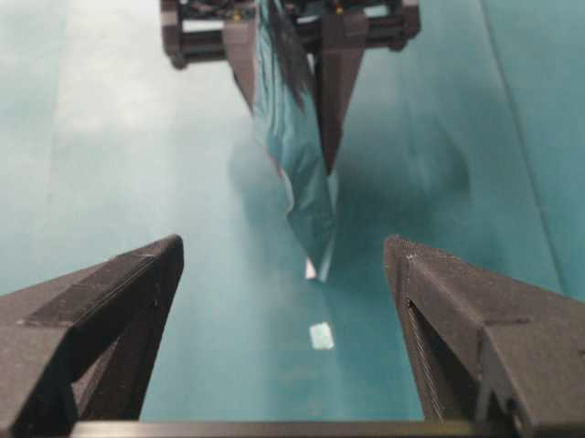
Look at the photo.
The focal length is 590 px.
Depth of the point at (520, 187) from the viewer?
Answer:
Around 398mm.
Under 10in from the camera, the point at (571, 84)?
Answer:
No.
